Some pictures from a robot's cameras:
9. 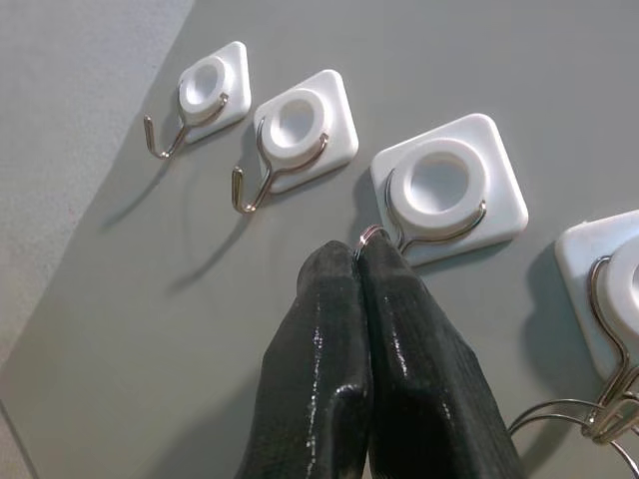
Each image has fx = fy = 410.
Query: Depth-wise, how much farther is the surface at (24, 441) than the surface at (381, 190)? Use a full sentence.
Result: Compared with the surface at (381, 190), the surface at (24, 441) is farther from the lens by 5.7 cm.
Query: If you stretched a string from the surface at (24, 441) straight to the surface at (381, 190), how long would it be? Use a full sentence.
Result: The surface at (381, 190) lies at a distance from the surface at (24, 441) of about 20.3 cm.
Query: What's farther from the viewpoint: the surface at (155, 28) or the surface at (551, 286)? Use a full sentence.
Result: Comparing the surface at (155, 28) with the surface at (551, 286), the object at greater depth is the surface at (155, 28).
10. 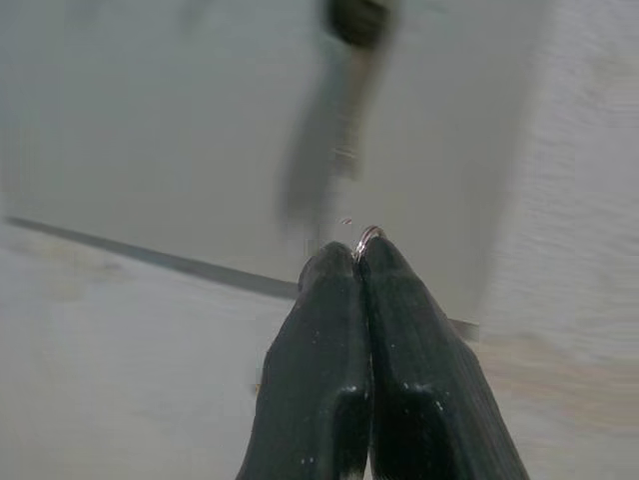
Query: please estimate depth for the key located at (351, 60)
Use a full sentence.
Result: From the look of it, the key located at (351, 60) is 12.6 cm from the camera.
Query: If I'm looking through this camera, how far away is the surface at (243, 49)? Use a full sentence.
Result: From the lens, the surface at (243, 49) is about 13.7 cm away.
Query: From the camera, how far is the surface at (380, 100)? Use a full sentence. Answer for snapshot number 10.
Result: The estimated depth of the surface at (380, 100) from the camera is 12.6 cm.
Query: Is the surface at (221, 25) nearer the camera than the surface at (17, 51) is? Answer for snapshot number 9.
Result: Yes
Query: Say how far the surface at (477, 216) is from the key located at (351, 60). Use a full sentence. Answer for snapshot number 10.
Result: The 3D distance between the surface at (477, 216) and the key located at (351, 60) comes to 6.4 cm.
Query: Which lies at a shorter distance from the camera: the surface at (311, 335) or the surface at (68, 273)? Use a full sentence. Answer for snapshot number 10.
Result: Between the surface at (68, 273) and the surface at (311, 335), the nearer to the camera turns out to be the surface at (311, 335).
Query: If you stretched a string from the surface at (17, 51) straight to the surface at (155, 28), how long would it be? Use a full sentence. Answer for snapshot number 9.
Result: The actual distance between the surface at (17, 51) and the surface at (155, 28) is close to 15.6 cm.
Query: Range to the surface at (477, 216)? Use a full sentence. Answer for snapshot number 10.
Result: The distance from the camera to the surface at (477, 216) is 13.2 cm.
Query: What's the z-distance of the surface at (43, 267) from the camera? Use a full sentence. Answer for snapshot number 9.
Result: Measured from the camera, the surface at (43, 267) is 21.8 cm away.
